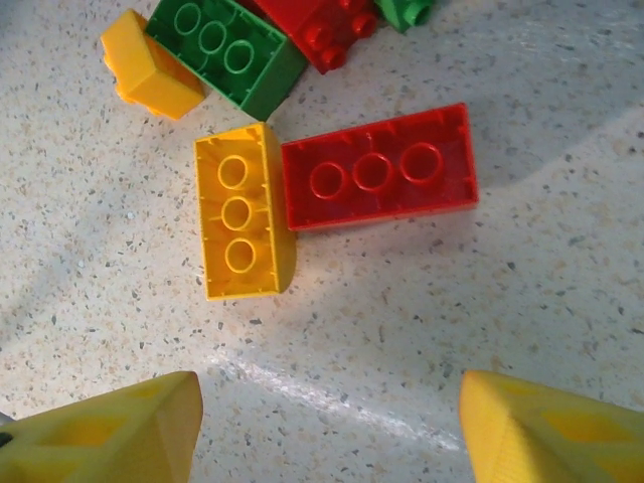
Q: Hey, is the hand aimed at the yellow lego seen at (242,212) to within about 2 cm? Write 1 for yes and 0 for no.
A: 0
Q: Report the horizontal and vertical correction that brings the gripper in line with the red lego seen at (378,171).
A: Right by 1.7 cm, up by 3.5 cm.
Q: Determine the axial distance between the fingertips and the yellow lego seen at (242,212).
A: About 7.3 cm.
Q: how far do I still have to push forward to be even with the red lego seen at (378,171)
A: About 6.4 cm.
